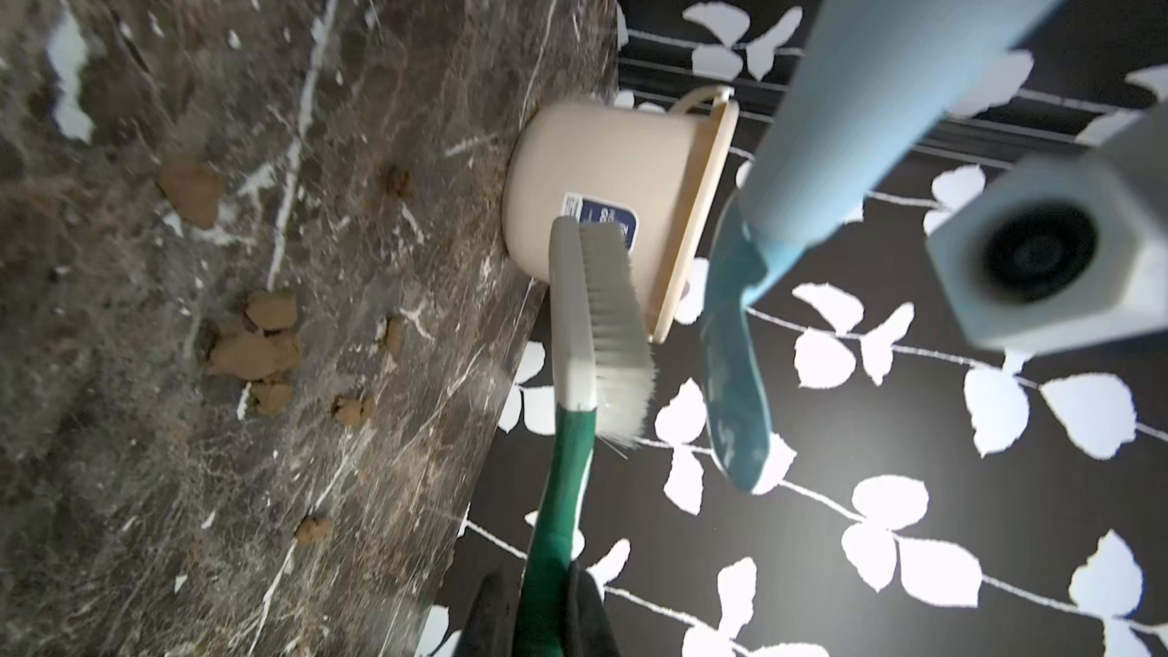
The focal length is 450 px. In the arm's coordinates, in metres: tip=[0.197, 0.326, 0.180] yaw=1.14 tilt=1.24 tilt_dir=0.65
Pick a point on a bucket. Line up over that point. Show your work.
Bucket: pixel (604, 163)
Spot straight below the gripper: (14, 334)
Offset right in the picture ≈ 0.315 m
Offset up in the picture ≈ -0.114 m (as if seen from straight overhead; perspective puts the point's pixel above the landing spot)
Picture right, in the arm's axes = (cos(yaw), sin(yaw)) = (cos(1.14), sin(1.14)) = (0.418, 0.909)
Picture up, in the arm's axes = (-sin(yaw), cos(yaw)) = (-0.909, 0.418)
Move = offset right * picture right + offset up * picture up = 0.315 * (0.418, 0.909) + (-0.114) * (-0.909, 0.418) = (0.235, 0.239) m
Goal = tip + move = (0.197, 0.326) + (0.235, 0.239) = (0.432, 0.565) m
Distance to move = sqrt(0.235^2 + 0.239^2) = 0.335 m
Lined up before moving (within 0.02 m)? 0.335 >= 0.02, so no
